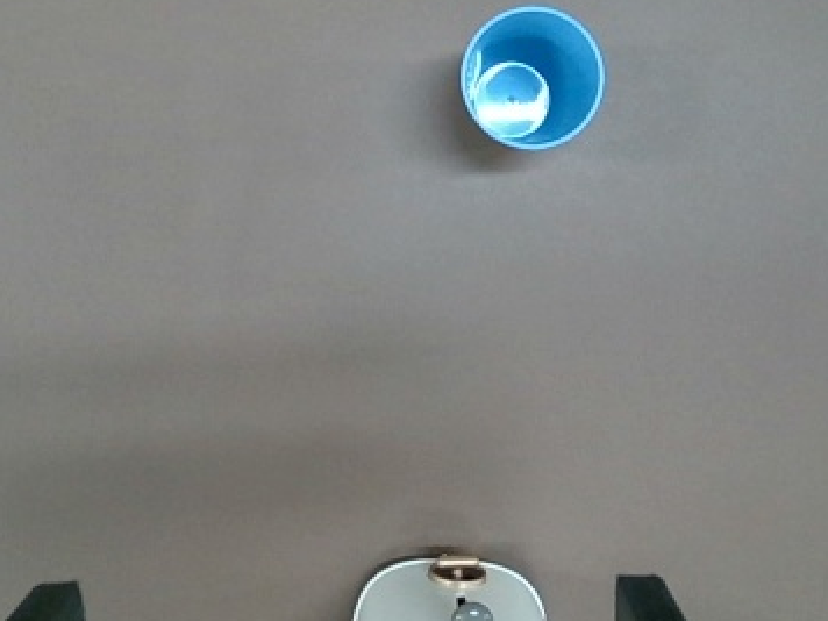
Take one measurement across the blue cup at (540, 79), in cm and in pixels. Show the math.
Real size ≈ 9.1 cm
Edge pixels: (461, 79), (603, 79)
Size in the image = 603 − 461 = 142 px
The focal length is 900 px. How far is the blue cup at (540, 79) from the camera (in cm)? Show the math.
Distance from the camera = focal length × real size / size in the image = 900 × 9.1 / 142 = 57.7 cm
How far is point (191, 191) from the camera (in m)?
0.630
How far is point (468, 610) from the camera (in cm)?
51.3
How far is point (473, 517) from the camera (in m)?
0.643
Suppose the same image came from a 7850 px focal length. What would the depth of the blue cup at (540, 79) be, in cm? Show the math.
Distance from the camera = focal length × real size / size in the image = 7850 × 9.1 / 142 = 503.1 cm
